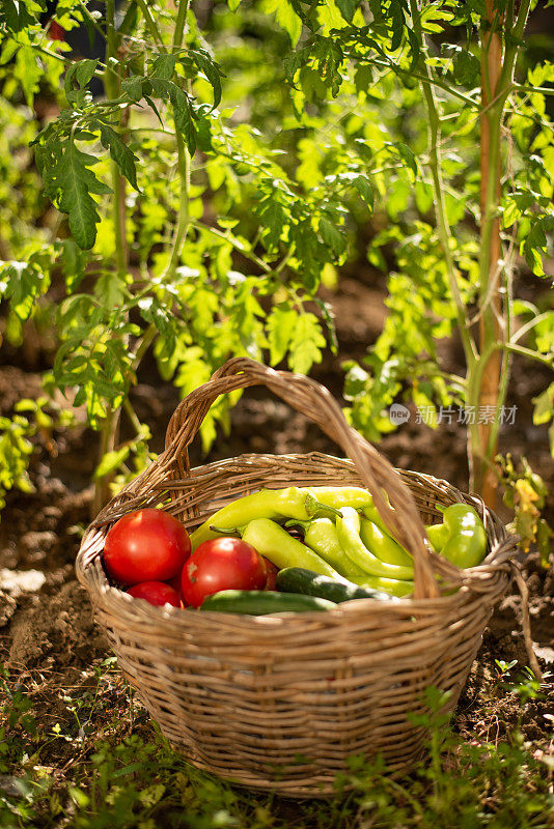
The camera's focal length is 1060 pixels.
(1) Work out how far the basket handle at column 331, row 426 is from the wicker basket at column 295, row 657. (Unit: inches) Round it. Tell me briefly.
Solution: That's roughly 7 inches.
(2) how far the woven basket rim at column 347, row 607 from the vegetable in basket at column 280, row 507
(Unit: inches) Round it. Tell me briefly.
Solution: The distance is about 10 inches.
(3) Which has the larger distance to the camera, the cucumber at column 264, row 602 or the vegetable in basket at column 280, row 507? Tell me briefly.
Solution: The vegetable in basket sits farther back.
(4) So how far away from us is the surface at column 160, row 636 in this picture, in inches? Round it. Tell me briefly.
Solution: The depth is 33 inches.
